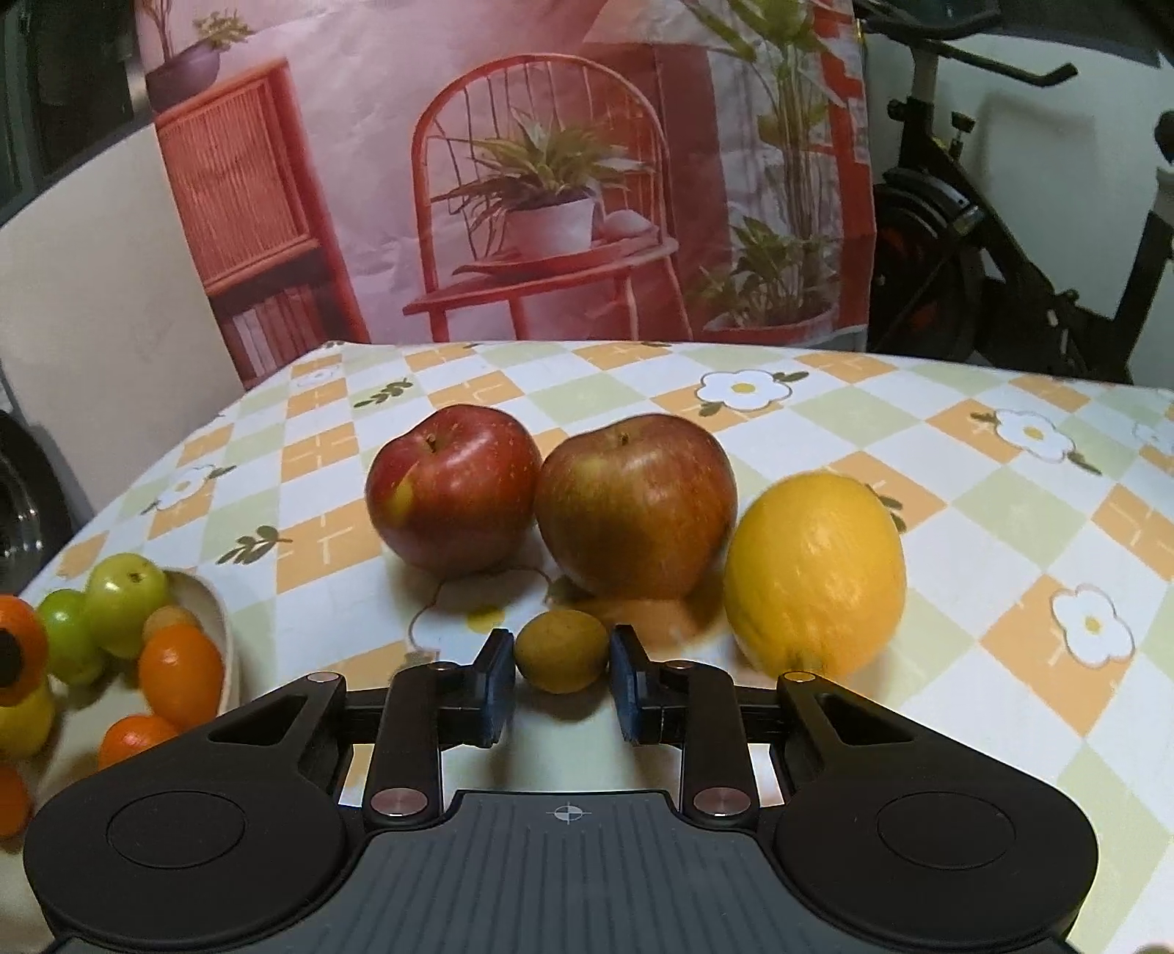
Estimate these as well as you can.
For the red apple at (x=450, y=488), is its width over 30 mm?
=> yep
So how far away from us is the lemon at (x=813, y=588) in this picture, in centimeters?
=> 12.2 cm
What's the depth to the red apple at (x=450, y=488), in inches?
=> 6.9 in
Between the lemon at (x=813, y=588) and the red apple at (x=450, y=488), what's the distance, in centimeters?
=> 11.4 cm
